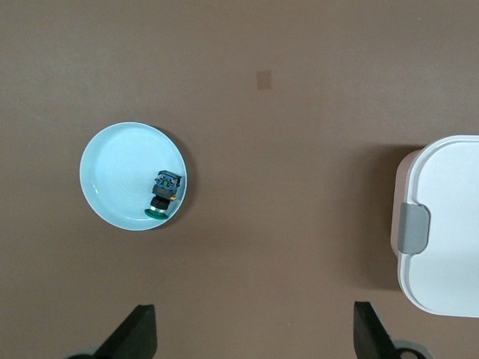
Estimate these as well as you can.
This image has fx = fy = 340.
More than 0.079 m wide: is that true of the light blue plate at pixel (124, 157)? yep
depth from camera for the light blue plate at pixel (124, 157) ~0.577 m
